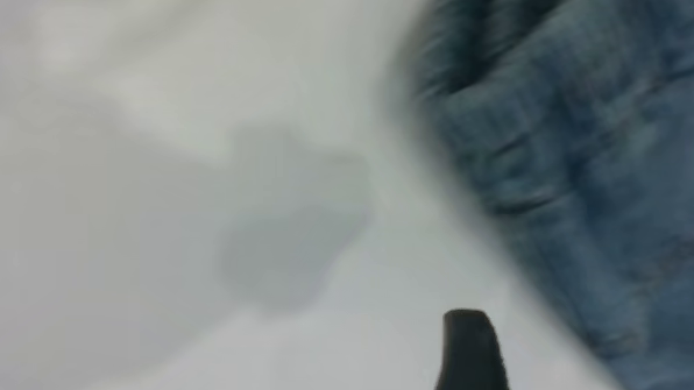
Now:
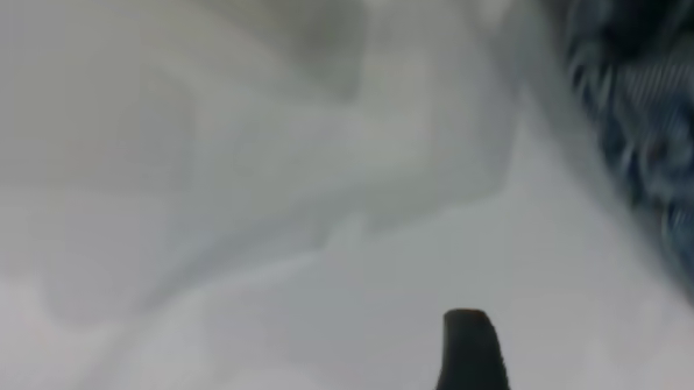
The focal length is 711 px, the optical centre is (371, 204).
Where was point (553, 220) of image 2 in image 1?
[451, 258]
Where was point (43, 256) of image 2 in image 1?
[37, 214]
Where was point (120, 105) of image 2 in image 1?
[111, 100]
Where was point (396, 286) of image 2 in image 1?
[321, 299]
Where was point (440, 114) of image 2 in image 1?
[351, 148]
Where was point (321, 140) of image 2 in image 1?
[259, 153]
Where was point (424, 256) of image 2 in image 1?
[344, 273]
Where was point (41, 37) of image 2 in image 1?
[62, 41]
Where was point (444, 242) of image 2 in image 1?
[360, 263]
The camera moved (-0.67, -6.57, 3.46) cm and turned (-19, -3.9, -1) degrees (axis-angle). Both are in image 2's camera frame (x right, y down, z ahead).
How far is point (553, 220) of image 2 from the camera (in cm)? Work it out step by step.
Same point in image 1: (451, 258)
Lens distortion: small
Without the rotation = (451, 258) rotated by (19, 3.9, 1) degrees = (505, 19)
Parallax in y = 19 - 220 = -201 px
Pixels from centre = 19 - 204 = -185 px
Depth = (focal length * move down - pixels from centre * move ahead) / parallax = (711 * (-6.57) - (-185) * 3.46) / (-201) = (-4671.27 - (-640.1)) / (-201) = -4031.17 / (-201) = 20.1 cm
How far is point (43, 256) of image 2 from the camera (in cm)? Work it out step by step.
Same point in image 1: (37, 214)
Lens distortion: small
Without the rotation = (37, 214) rotated by (19, 3.9, 1) degrees = (81, -32)
Parallax in y = -32 - 256 = -288 px
Pixels from centre = -32 - 204 = -236 px
Depth = (focal length * move down - pixels from centre * move ahead) / parallax = (711 * (-6.57) - (-236) * 3.46) / (-288) = (-4671.27 - (-816.56)) / (-288) = -3854.71 / (-288) = 13.4 cm
